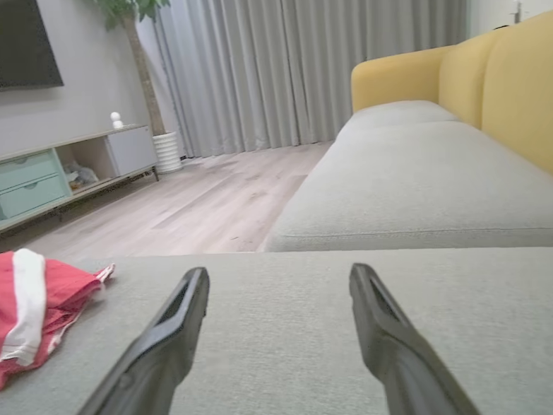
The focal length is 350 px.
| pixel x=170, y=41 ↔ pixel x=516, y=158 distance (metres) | 3.85 |
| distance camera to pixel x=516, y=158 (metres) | 0.81 |
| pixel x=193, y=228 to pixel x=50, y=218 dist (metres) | 1.42 |
